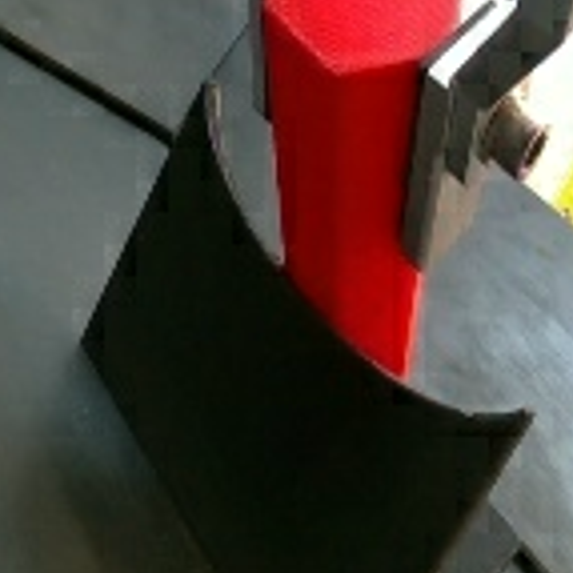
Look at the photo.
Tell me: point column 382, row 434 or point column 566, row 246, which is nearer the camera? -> point column 382, row 434
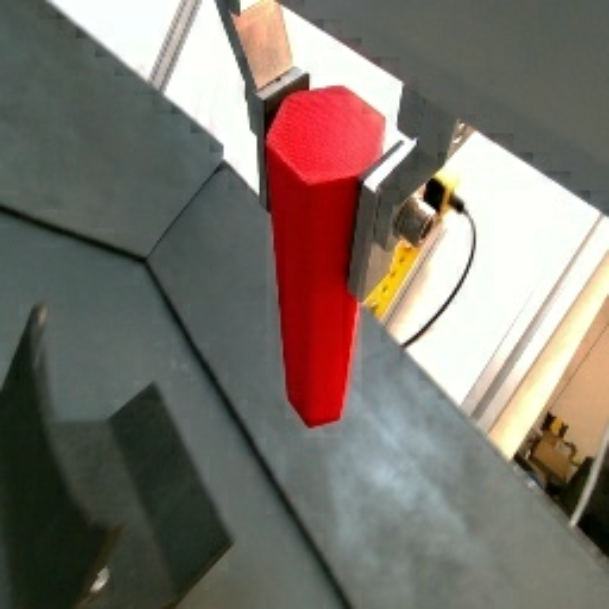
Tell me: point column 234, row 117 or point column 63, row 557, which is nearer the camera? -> point column 63, row 557
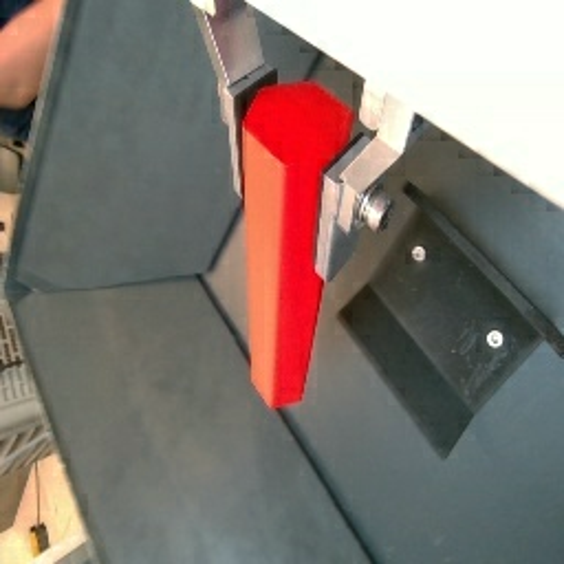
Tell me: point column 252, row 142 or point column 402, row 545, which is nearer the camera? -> point column 252, row 142
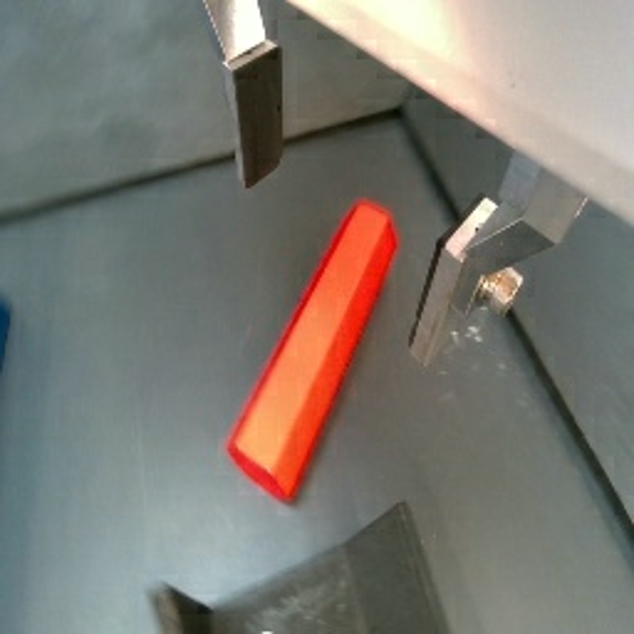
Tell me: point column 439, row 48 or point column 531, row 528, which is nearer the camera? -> point column 439, row 48
